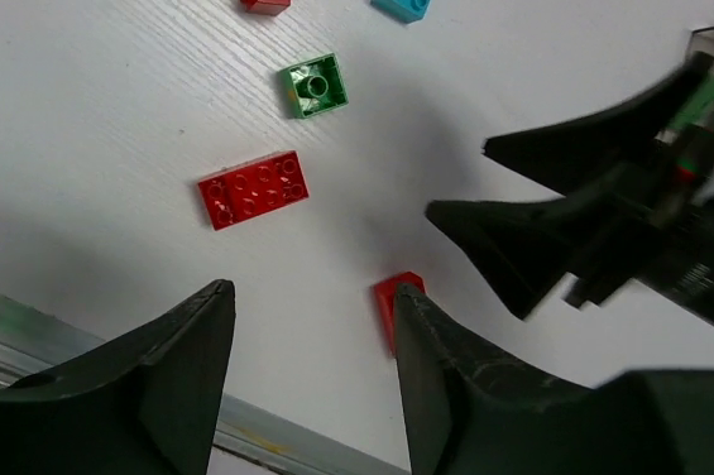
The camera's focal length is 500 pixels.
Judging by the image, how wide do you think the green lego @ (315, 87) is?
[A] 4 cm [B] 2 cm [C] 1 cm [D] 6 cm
A
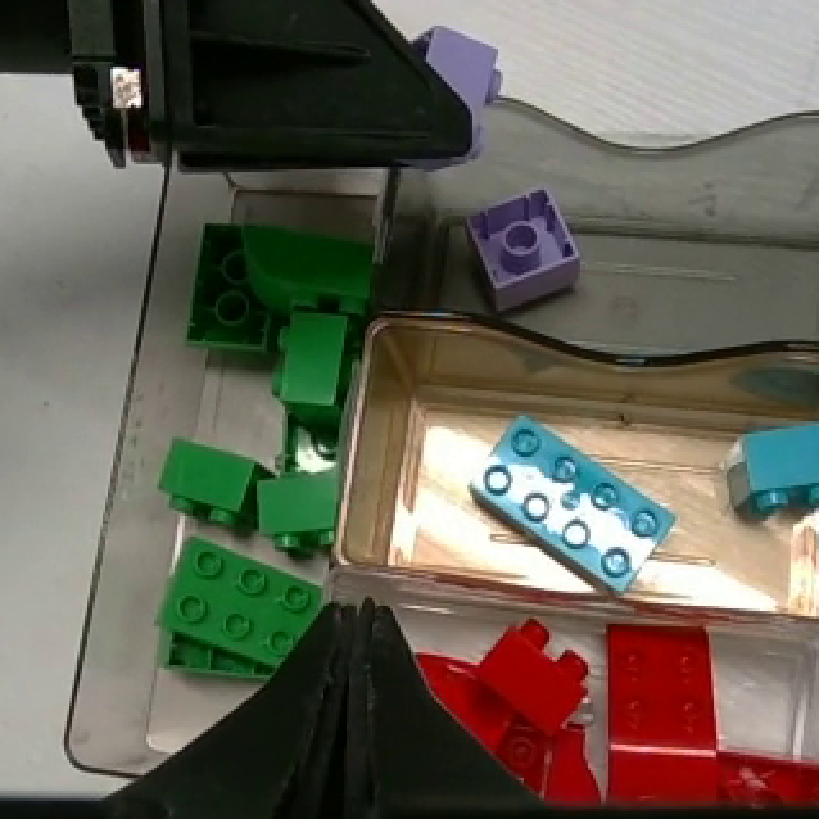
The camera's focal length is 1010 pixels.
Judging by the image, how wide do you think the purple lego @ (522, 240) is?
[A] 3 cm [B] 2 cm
A
